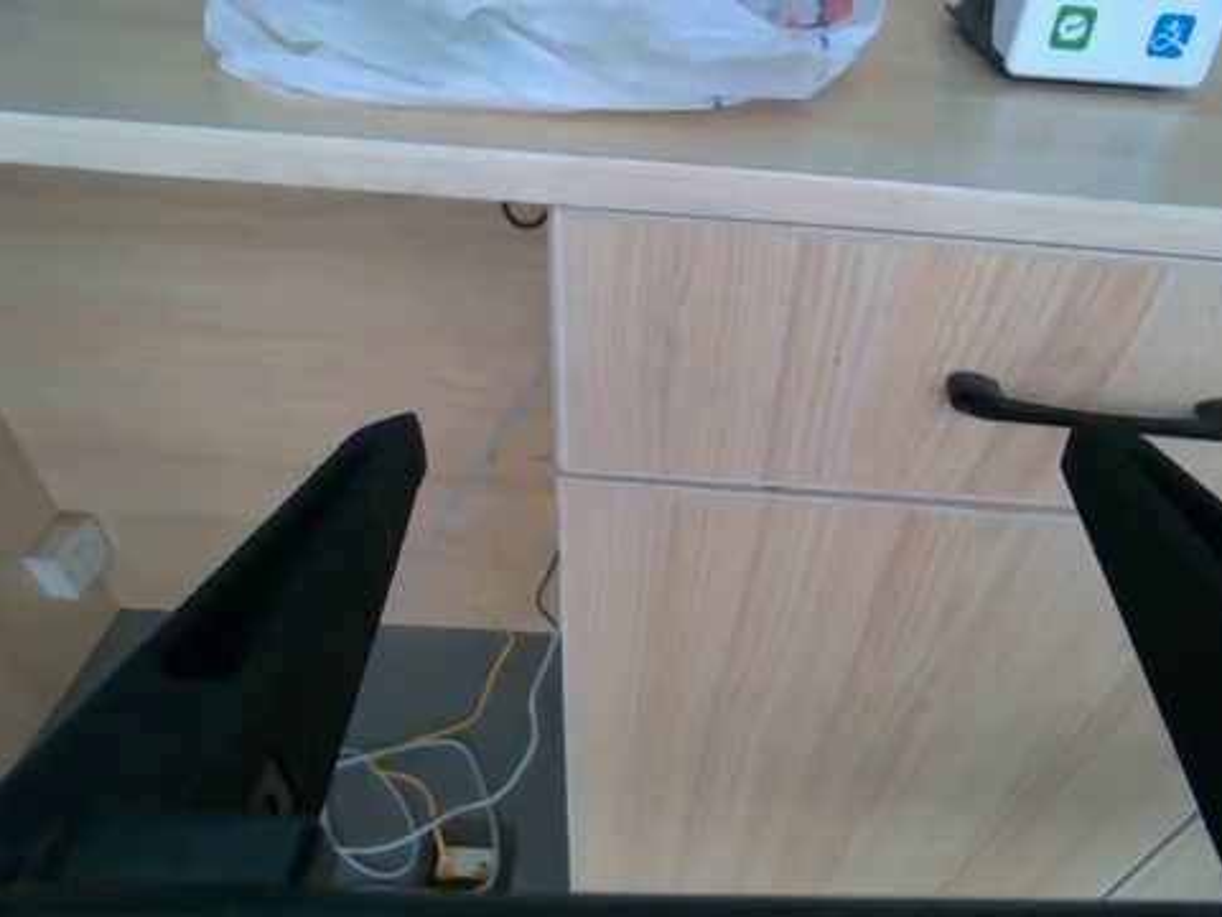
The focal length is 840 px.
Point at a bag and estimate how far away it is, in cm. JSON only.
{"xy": [528, 54], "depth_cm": 28.5}
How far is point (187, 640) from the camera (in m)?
0.081
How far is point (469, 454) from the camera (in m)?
1.035
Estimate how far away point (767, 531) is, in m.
0.394
